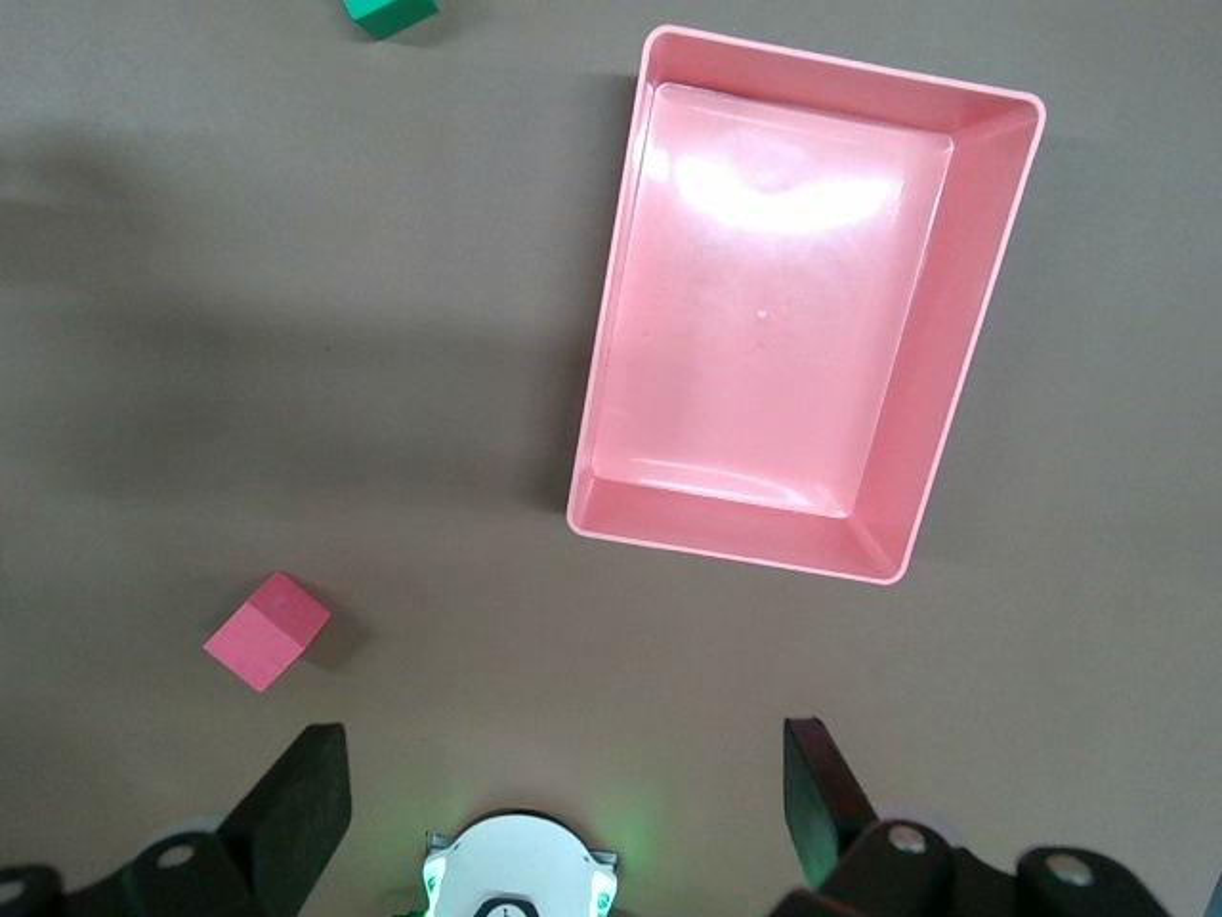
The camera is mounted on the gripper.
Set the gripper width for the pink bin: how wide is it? about 257mm
